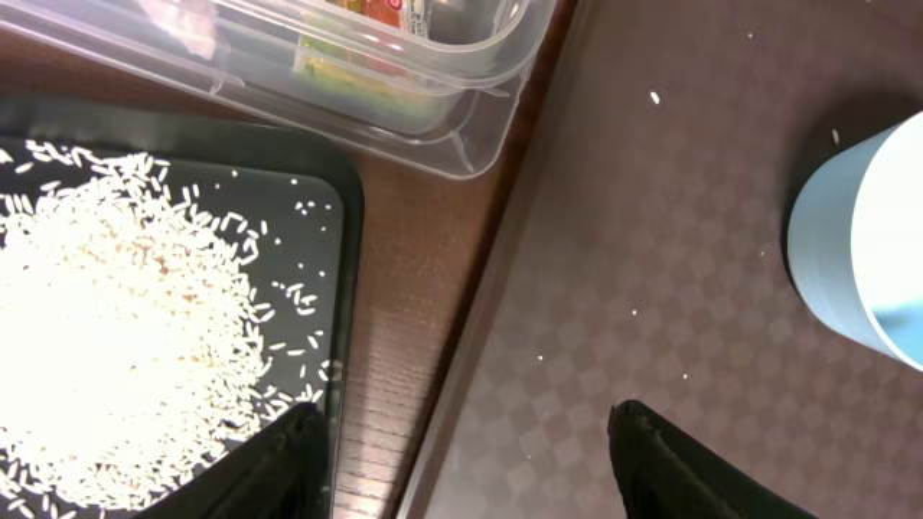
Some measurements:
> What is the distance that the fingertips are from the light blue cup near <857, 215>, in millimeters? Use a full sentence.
The separation between the fingertips and the light blue cup near <857, 215> measures 199 millimeters.
